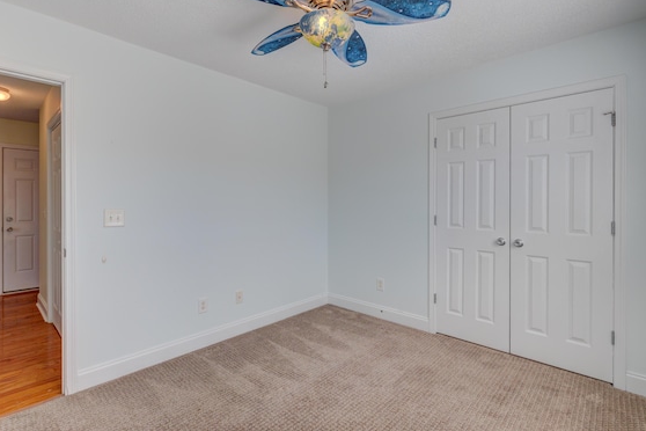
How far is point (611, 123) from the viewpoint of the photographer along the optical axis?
7.46ft

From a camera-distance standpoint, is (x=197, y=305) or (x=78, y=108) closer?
(x=78, y=108)

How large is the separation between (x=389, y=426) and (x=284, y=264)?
6.62ft

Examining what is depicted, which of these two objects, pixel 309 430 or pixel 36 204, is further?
pixel 36 204

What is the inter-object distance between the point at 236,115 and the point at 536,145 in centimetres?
257

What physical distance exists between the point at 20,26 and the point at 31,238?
13.1 feet

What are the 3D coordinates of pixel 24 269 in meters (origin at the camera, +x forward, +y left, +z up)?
(4.72, 4.30, -0.78)

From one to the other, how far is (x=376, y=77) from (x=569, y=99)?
1.50 m

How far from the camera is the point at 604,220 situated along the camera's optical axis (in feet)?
7.61

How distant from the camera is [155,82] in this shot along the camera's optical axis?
8.46 feet

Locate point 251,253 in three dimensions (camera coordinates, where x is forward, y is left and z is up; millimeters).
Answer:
(3288, 712, -375)

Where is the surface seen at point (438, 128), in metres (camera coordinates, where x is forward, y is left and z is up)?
(3.11, -1.08, 0.82)

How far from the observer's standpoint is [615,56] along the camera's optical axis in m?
2.25

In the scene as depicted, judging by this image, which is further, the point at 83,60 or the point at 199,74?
the point at 199,74

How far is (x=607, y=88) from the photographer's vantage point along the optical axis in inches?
90.0

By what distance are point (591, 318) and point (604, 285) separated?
253mm

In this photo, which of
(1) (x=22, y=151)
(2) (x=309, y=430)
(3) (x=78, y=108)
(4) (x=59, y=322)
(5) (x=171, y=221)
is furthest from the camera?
(1) (x=22, y=151)

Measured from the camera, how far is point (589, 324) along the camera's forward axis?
2380mm

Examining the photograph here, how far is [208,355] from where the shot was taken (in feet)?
8.96

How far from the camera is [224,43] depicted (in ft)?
7.90

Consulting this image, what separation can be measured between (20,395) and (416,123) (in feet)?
12.3

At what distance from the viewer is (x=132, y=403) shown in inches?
81.4

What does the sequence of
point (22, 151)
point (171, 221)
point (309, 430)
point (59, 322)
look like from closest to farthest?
point (309, 430), point (171, 221), point (59, 322), point (22, 151)
